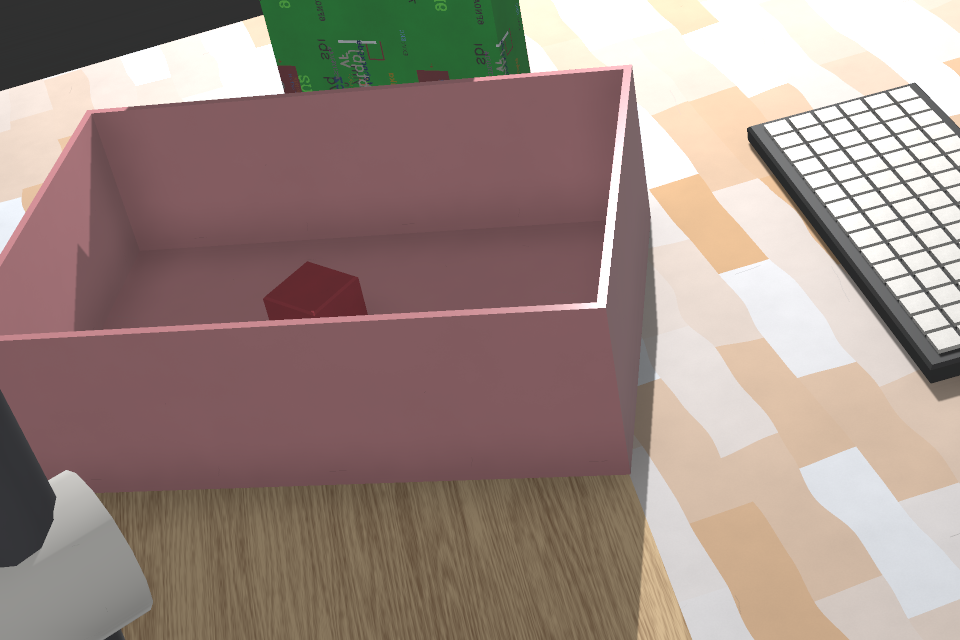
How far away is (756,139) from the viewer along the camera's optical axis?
3.872 ft

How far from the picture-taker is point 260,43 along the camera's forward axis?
1462 mm

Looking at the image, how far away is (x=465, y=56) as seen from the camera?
4.028 feet

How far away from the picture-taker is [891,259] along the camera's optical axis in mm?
1038

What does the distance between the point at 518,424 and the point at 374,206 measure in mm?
288

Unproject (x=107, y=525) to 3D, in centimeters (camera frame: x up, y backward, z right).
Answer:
(-9.2, -73.8, -16.6)

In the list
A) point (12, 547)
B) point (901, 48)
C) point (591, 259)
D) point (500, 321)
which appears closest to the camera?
point (12, 547)

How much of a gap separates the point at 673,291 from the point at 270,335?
29.2cm

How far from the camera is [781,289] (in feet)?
3.469

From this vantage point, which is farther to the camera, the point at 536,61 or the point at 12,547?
the point at 536,61

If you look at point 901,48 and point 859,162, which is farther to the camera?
point 901,48

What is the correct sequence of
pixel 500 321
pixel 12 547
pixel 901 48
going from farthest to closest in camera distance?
1. pixel 901 48
2. pixel 500 321
3. pixel 12 547

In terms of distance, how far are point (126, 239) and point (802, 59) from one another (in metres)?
0.533

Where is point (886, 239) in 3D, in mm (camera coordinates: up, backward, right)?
(51, -1053, 259)

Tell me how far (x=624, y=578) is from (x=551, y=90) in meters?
0.357

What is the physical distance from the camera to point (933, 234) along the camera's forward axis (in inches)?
41.29

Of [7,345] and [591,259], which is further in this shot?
[591,259]

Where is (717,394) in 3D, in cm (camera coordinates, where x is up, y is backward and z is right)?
(-4.4, -98.7, 14.2)

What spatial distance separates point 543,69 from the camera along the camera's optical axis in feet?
4.394

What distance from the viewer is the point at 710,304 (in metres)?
1.057

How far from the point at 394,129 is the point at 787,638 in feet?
1.517

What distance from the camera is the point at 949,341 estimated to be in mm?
964

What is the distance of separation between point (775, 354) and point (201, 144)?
0.424m
